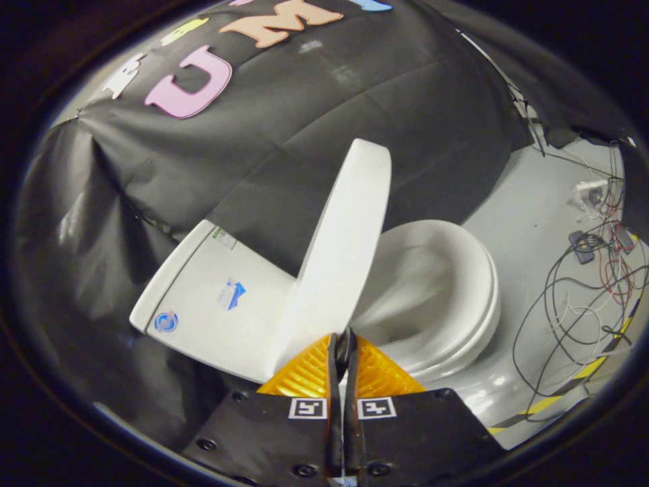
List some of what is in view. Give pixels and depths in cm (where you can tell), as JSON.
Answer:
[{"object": "seat", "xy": [455, 297]}, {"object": "tank carrying small blue stickers", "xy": [232, 294], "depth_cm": 41.9}, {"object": "yellow-and-black striped tape", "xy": [573, 382]}, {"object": "toilet lid", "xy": [343, 251], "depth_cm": 13.1}, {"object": "green-edged label", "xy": [222, 235], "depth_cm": 49.5}, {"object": "floor", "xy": [529, 210], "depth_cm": 54.8}]

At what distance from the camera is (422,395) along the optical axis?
6.0 cm

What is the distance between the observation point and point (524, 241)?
0.509 m

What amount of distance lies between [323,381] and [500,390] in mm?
579

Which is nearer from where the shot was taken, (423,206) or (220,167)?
(220,167)

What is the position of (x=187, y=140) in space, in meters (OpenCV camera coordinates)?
(-0.446, -0.379, 0.534)

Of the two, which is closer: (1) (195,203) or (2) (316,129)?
(2) (316,129)

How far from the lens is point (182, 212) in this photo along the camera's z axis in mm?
635

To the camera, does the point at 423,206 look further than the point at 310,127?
Yes

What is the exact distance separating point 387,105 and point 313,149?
0.890ft

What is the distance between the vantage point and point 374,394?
2.80 inches

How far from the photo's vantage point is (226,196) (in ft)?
2.092

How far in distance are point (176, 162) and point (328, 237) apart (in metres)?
0.725

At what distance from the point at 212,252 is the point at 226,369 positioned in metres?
0.280

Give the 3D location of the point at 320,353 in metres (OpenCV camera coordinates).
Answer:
(-0.004, 0.070, 0.109)

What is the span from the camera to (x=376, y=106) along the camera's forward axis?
51.0 cm

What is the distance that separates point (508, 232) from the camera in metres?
0.574

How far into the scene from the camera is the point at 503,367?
32.7cm
